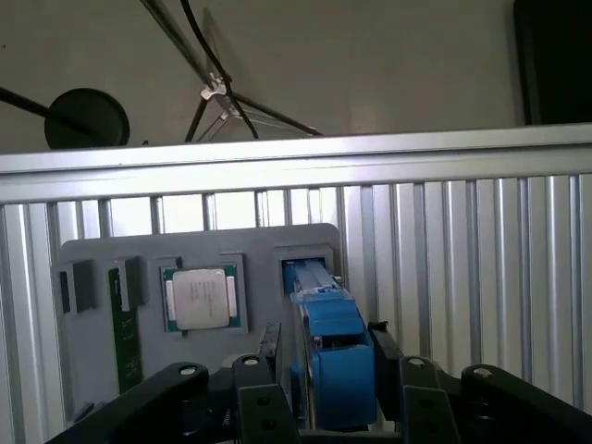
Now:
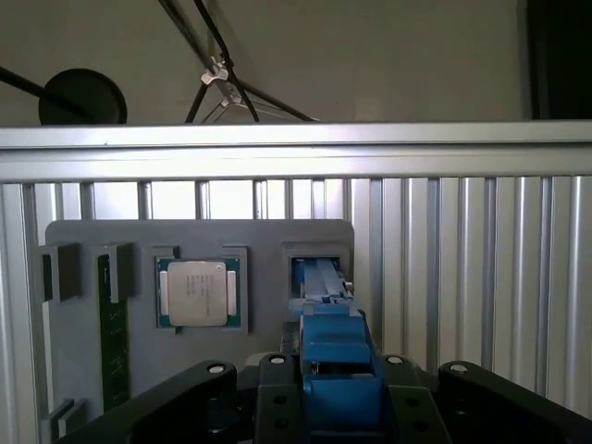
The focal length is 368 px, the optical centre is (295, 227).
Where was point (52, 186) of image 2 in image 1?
[72, 204]
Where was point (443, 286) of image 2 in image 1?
[432, 282]
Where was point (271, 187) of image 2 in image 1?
[271, 197]
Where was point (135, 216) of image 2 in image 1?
[146, 230]
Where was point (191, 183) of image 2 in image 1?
[199, 196]
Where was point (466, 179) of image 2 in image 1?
[449, 183]
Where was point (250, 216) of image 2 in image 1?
[250, 225]
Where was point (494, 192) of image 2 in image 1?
[475, 194]
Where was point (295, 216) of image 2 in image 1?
[293, 223]
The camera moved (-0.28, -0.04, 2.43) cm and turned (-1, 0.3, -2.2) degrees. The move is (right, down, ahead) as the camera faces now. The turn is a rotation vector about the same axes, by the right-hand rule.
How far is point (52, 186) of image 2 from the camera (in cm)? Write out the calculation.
Match in image 1: (72, 204)
Lens distortion: small
Corrected for the turn = (72, 204) rotated by (1, -0.3, 2.2) degrees = (70, 189)
Shift in x = 70 - 52 = 18 px
Pixels from centre = 70 - 295 = -225 px
Depth = (focal length * move right - pixels from centre * move ahead) / shift = (368 * (-0.28) - (-225) * 2.43) / 18 = (-103.04 - (-546.75)) / 18 = 443.71 / 18 = 24.7 cm
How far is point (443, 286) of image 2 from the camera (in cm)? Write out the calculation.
Match in image 1: (432, 282)
Lens distortion: small
Corrected for the turn = (432, 282) rotated by (1, -0.3, 2.2) degrees = (427, 281)
Shift in x = 427 - 443 = -16 px
Pixels from centre = 427 - 295 = 132 px
Depth = (focal length * move right - pixels from centre * move ahead) / shift = (368 * (-0.28) - 132 * 2.43) / (-16) = (-103.04 - 320.76) / (-16) = -423.8 / (-16) = 26.5 cm
